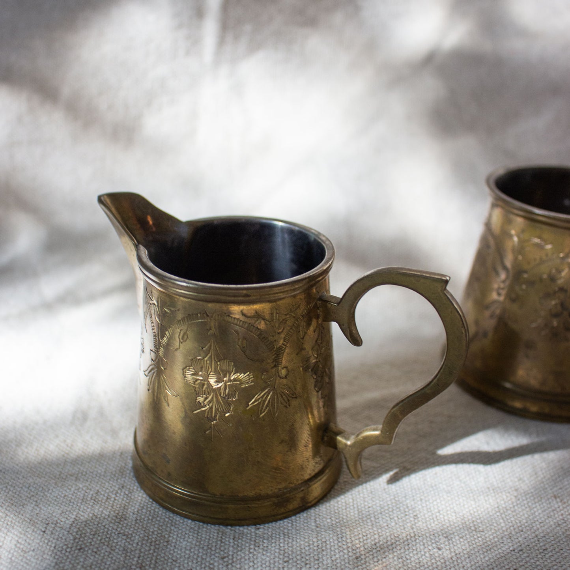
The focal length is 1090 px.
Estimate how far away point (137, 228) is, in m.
0.391
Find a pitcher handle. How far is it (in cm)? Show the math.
Position in the image: (422, 394)
Endpoints: (357, 477), (420, 271)
Size in pixels = √((420 - 357)² + (477 - 271)²) = 215 px
True size ≈ 7.2 cm
Depth = focal length · true size / size in pixels = 1090 · 7.2 / 215 = 36.5 cm
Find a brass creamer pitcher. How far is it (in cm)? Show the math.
Position in the image: (250, 361)
Endpoints: (216, 218), (287, 514)
Size in pixels = √((287 - 216)² + (514 - 218)²) = 304 px
True size ≈ 10.4 cm
Depth = focal length · true size / size in pixels = 1090 · 10.4 / 304 = 37.3 cm
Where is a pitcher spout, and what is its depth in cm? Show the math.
Position in the image: (141, 226)
Endpoints: (109, 193), (160, 245)
Size in pixels = √((160 - 109)² + (245 - 193)²) = 73 px
True size ≈ 2.7 cm
Depth = focal length · true size / size in pixels = 1090 · 2.7 / 73 = 40.3 cm
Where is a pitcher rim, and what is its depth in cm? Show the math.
Position in the image: (237, 289)
Endpoints: (146, 279), (331, 263)
Size in pixels = √((331 - 146)² + (279 - 263)²) = 186 px
True size ≈ 6.0 cm
Depth = focal length · true size / size in pixels = 1090 · 6.0 / 186 = 35.2 cm
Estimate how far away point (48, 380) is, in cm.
46.7
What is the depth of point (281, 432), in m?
0.370
